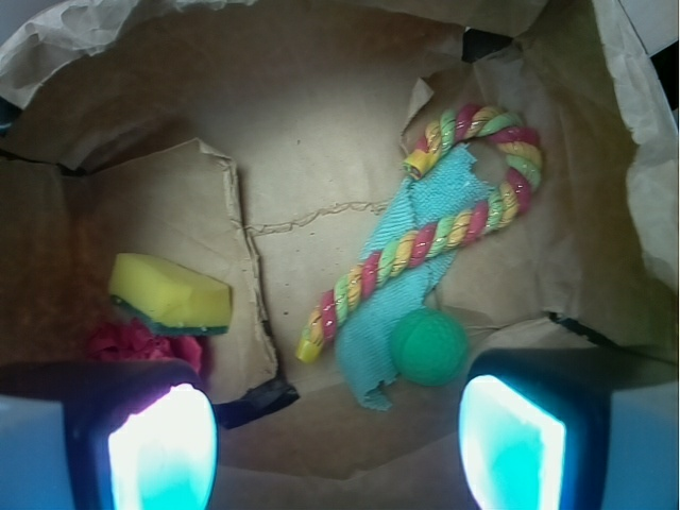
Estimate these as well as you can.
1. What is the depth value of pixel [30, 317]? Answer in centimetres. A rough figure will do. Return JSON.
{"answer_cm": 15}
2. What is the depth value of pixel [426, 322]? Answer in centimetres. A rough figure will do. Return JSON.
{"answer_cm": 17}
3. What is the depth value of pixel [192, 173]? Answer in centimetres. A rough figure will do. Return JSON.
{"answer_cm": 19}
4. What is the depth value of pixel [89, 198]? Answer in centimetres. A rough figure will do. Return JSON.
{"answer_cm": 19}
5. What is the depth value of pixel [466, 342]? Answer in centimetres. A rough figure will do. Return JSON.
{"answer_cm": 18}
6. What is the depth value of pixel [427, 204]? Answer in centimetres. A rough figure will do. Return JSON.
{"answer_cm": 18}
